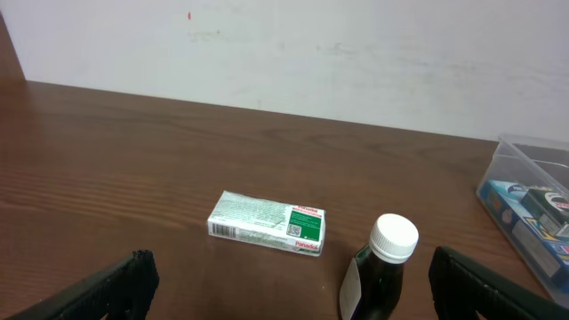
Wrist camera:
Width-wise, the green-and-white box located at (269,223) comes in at 0.05 metres.
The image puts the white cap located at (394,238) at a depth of 0.19 metres.
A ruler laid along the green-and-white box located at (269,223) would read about 0.12 metres.
